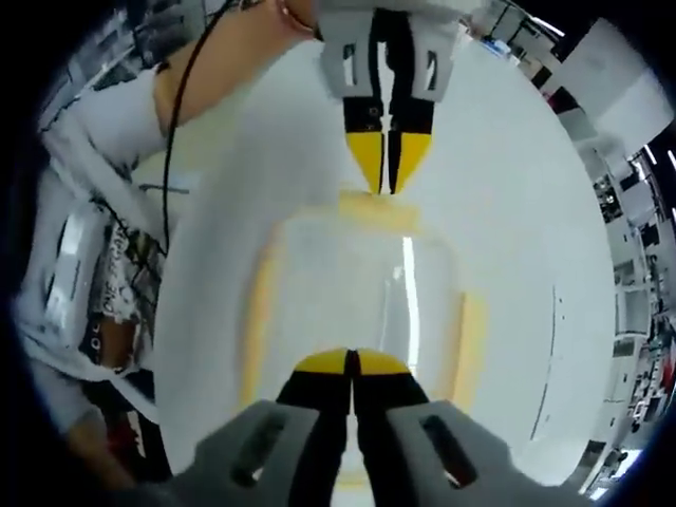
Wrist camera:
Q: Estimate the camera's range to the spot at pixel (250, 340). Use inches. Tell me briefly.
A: About 7 inches from the camera.
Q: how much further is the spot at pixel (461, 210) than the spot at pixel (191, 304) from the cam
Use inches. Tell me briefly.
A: It's 3 inches deeper.
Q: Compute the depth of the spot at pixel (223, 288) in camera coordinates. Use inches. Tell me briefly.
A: 7 inches from the camera.
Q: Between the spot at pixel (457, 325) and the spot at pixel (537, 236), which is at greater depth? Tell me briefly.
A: The spot at pixel (537, 236), by depth.
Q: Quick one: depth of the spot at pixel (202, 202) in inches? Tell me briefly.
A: 8 inches from the camera.
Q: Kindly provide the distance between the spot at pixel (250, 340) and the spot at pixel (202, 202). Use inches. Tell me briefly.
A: Around 6 inches, point to point.
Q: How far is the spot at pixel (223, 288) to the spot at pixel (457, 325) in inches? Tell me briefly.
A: The distance is about 10 inches.
